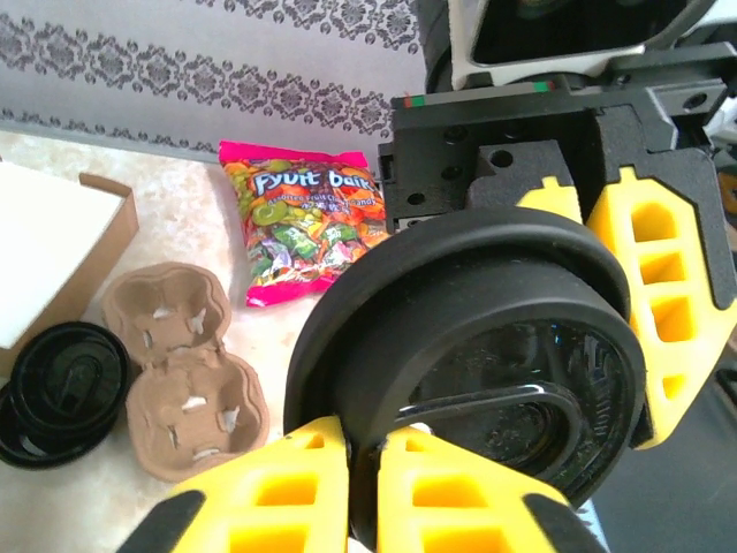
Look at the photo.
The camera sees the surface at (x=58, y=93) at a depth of 24 inches.
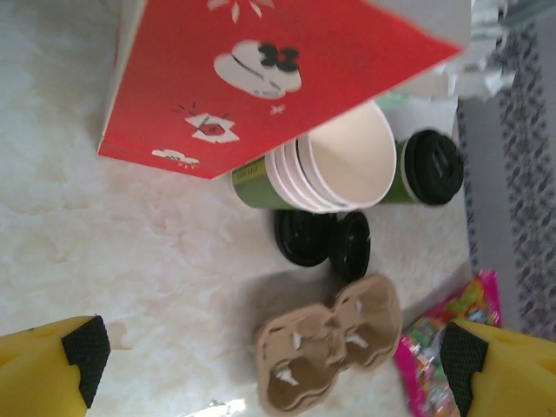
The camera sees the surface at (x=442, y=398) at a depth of 18 inches.
